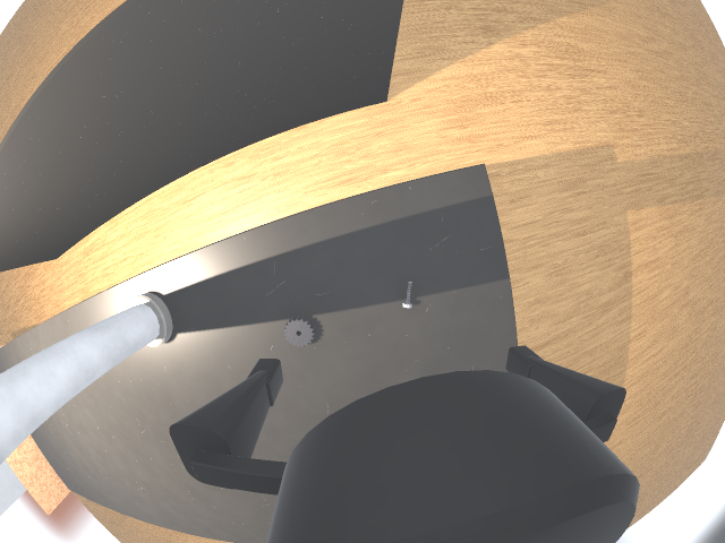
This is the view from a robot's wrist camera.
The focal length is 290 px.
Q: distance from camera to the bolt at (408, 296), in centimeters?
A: 37.2 cm or so.
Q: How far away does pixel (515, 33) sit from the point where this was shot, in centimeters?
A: It's roughly 81.7 cm from the lens.
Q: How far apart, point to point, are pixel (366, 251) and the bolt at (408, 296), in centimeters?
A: Roughly 8.0 cm.
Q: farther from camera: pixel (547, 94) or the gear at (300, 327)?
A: Looks like pixel (547, 94).
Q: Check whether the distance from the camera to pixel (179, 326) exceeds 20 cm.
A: Yes.
